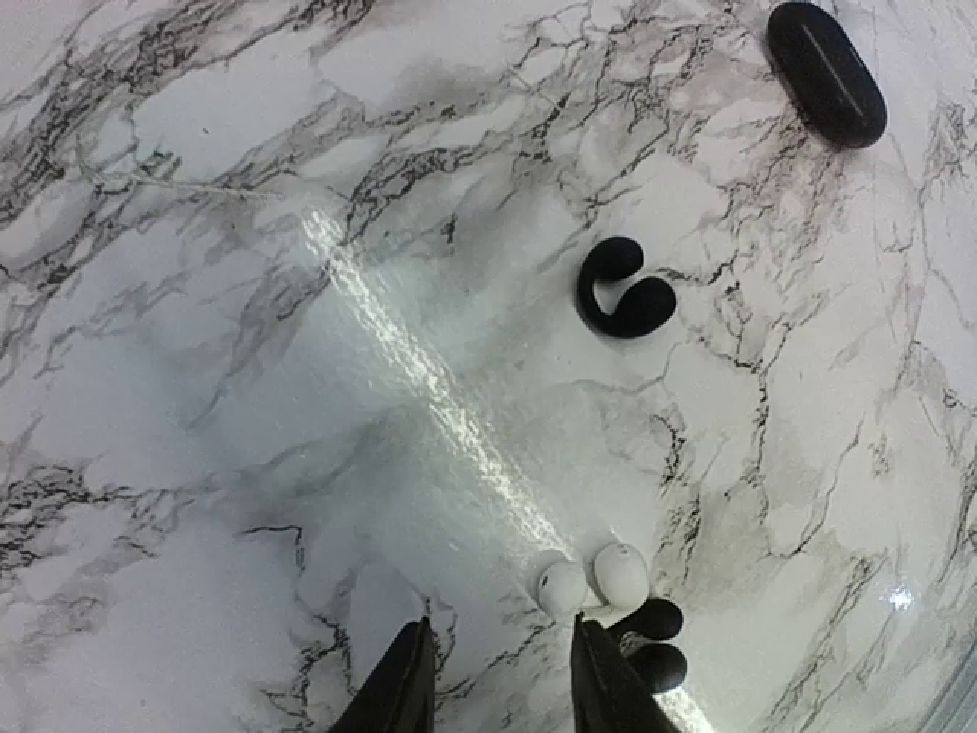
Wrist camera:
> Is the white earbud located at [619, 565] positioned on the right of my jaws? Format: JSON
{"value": true}
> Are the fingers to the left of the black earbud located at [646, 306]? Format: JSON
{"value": true}
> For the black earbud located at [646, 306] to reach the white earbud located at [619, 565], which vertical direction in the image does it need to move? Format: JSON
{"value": "down"}
